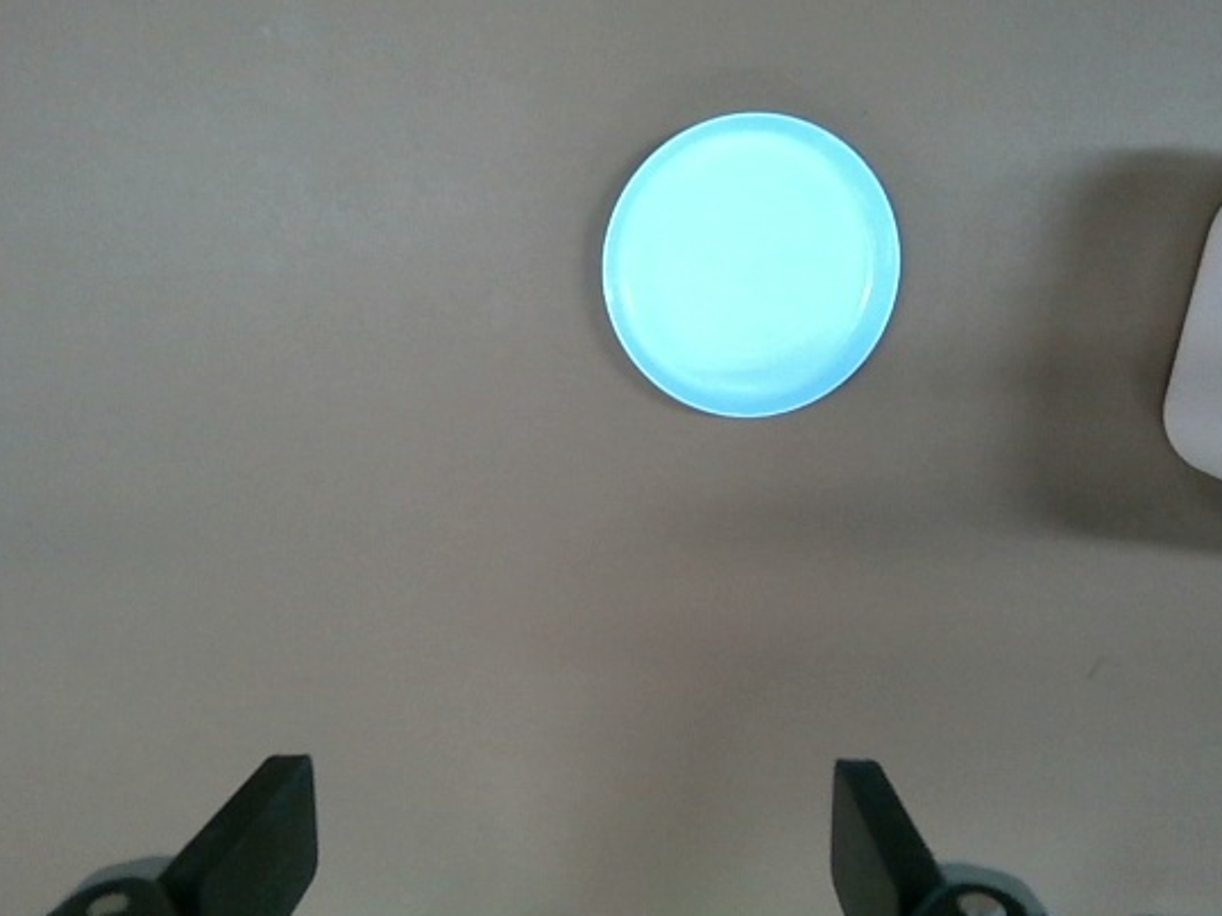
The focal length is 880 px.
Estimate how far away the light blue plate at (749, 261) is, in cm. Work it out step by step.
True span ≈ 18.5 cm
Edges: (751, 114), (751, 416)
Span in the image = 416 - 114 = 302 px
Distance = focal length * true span / span in the image = 880 * 18.5 / 302 = 53.9 cm
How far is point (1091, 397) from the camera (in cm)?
58.7
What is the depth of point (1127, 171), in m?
0.554
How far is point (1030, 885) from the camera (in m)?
0.673
